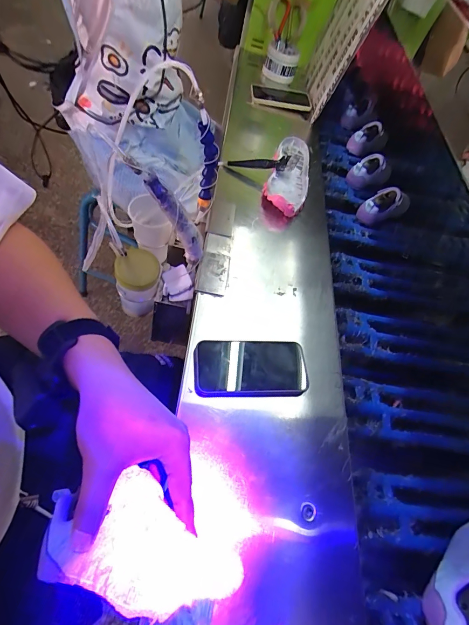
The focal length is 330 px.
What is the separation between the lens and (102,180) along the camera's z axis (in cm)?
81.9

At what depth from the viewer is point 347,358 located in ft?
1.943

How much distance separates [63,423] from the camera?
19.03 inches

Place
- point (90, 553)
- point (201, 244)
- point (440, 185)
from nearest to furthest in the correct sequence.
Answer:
1. point (90, 553)
2. point (201, 244)
3. point (440, 185)

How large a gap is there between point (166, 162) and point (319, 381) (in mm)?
689

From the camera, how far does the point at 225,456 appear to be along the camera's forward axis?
1.389 ft

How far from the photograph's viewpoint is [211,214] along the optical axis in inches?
26.35

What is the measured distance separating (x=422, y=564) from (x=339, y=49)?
3.594ft

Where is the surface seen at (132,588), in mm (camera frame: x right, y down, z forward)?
(-64, 175, 210)

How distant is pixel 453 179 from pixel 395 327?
60.6 cm

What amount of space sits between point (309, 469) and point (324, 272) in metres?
0.342

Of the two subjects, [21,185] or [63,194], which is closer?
[21,185]

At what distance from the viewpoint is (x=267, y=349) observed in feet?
1.651

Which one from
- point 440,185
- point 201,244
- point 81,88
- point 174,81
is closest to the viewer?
point 201,244

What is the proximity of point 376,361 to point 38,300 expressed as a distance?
54.0 cm

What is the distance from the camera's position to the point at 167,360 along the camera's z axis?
0.665 m

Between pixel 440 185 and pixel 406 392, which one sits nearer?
pixel 406 392

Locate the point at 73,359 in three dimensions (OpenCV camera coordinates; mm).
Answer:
(-134, 39, 276)

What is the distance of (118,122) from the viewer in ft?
2.406

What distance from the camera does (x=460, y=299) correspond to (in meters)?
0.725

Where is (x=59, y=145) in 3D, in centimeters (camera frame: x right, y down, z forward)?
(-99.4, -95.1, 188.5)

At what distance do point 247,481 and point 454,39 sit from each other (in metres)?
1.294

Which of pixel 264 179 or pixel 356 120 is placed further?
pixel 356 120
